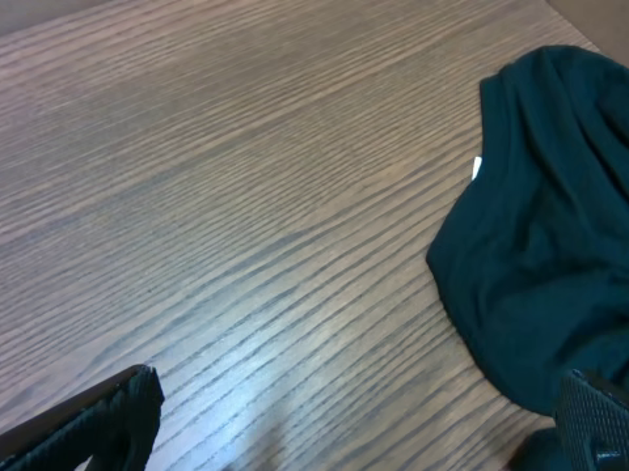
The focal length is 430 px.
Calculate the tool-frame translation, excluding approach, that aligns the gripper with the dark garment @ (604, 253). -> 0.159 meters right, 0.055 meters down
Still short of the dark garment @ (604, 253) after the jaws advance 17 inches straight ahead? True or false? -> False
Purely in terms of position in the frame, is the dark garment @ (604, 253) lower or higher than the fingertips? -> Higher
